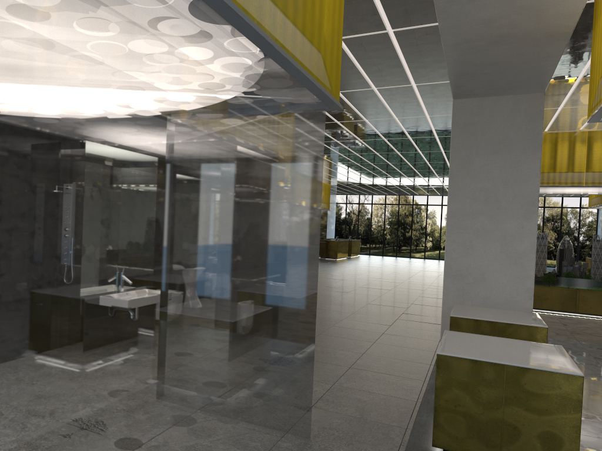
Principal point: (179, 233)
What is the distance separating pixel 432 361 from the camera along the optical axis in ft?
31.6

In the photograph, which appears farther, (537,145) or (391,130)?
(391,130)

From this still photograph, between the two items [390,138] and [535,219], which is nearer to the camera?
[535,219]

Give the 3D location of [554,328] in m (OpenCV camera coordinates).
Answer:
(10.25, 2.61, 13.73)

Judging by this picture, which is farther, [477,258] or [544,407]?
[477,258]

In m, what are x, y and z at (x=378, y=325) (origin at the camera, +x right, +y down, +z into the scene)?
(5.20, 2.40, 13.11)

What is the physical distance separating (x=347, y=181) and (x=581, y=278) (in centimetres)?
1953

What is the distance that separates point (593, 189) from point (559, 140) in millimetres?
2346

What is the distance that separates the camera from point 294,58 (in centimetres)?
439

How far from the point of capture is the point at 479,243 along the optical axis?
10.5 meters

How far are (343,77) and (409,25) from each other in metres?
3.05

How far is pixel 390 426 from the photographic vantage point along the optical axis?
634 centimetres

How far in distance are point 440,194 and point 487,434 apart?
43.8 metres

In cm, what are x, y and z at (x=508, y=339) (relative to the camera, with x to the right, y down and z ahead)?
(420, 136, 640)

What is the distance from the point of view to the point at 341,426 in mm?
6272

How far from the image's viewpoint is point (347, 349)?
33.8 feet

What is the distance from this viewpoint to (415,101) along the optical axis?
13193mm

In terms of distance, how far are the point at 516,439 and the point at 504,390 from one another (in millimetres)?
496

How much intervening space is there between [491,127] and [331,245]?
1195 inches

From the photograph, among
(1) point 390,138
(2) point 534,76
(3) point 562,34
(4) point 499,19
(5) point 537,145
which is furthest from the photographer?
(1) point 390,138

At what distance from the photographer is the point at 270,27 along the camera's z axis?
153 inches

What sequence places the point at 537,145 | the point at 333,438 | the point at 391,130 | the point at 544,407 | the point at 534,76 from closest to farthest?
the point at 544,407 < the point at 333,438 < the point at 534,76 < the point at 537,145 < the point at 391,130

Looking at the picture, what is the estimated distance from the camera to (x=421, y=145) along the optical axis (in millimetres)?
19889
